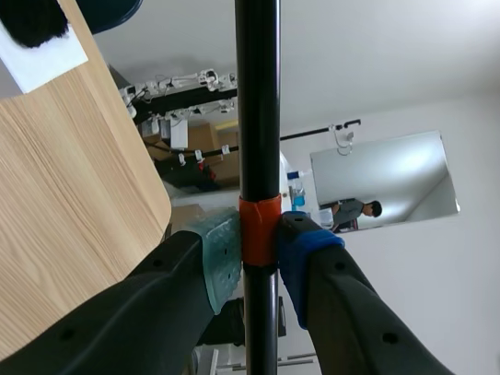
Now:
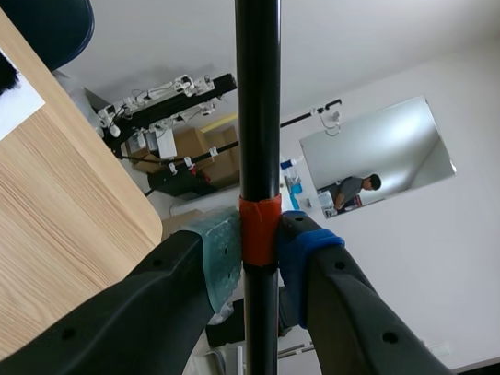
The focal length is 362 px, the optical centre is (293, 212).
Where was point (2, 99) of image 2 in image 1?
[49, 45]
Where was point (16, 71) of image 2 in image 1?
[67, 21]
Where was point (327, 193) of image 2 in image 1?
[329, 210]
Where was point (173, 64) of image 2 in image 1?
[200, 57]
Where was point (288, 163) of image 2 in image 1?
[295, 174]
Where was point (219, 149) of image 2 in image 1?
[231, 148]
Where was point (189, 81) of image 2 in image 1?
[214, 76]
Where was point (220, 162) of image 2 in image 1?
[228, 161]
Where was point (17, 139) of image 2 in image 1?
[48, 93]
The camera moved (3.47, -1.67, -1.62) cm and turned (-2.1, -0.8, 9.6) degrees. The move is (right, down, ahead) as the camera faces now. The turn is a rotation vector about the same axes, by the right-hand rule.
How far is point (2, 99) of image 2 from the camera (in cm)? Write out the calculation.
Match in image 1: (49, 45)
Lens distortion: too large to triangulate
Depth ≈ 32.8 cm
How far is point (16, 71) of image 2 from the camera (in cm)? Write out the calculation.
Match in image 1: (67, 21)
Lens distortion: too large to triangulate
Depth ≈ 34.6 cm
